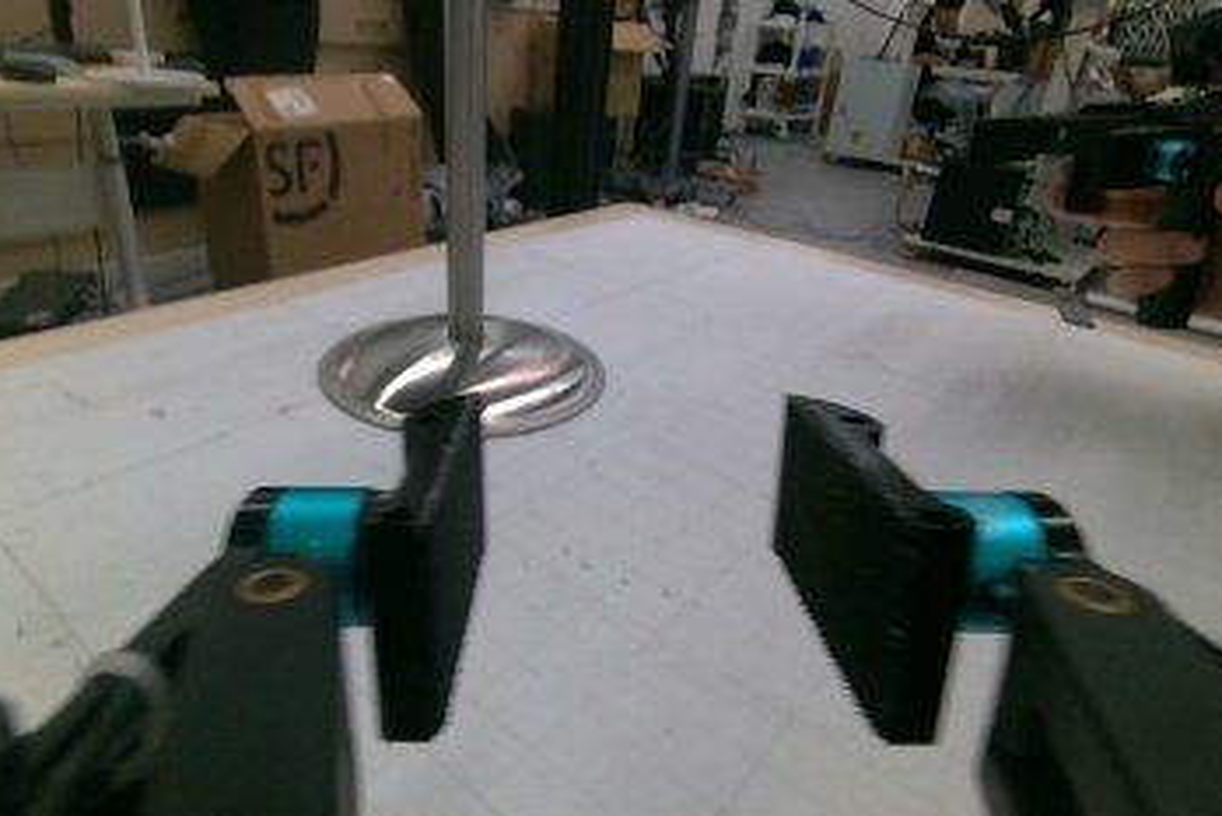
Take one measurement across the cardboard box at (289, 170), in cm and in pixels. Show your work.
Physical size ~ 58.5 cm
Endpoints: (200, 189), (423, 142)
Size in the image = sqrt((423 - 200)**2 + (189 - 142)**2) = 228 px
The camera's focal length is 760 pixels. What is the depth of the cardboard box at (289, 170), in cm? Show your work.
Depth = focal length * physical size / size in the image = 760 * 58.5 / 228 = 195.0 cm
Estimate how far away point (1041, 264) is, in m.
2.885
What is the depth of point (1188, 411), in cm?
43.0
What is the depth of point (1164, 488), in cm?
35.1
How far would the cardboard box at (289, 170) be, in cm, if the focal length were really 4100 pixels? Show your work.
Depth = focal length * physical size / size in the image = 4100 * 58.5 / 228 = 1052.0 cm
